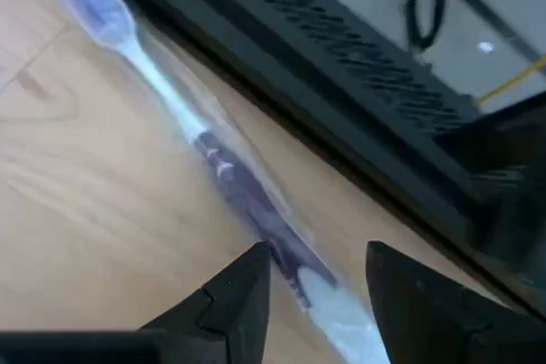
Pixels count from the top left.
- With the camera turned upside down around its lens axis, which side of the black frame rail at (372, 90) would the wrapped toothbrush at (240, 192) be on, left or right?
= right
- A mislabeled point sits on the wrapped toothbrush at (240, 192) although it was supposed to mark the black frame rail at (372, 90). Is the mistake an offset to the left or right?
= left
